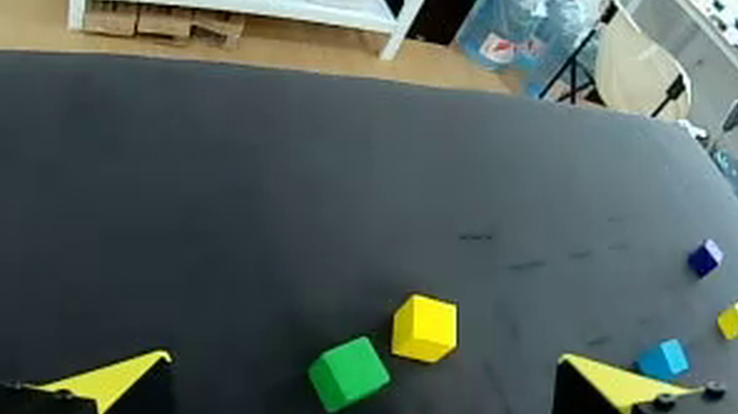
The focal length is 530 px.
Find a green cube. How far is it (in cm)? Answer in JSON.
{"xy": [347, 372], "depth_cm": 26.5}
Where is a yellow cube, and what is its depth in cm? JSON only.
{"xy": [425, 322], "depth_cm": 30.7}
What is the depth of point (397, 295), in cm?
34.8
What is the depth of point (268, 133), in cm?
39.8
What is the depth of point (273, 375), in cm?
27.7
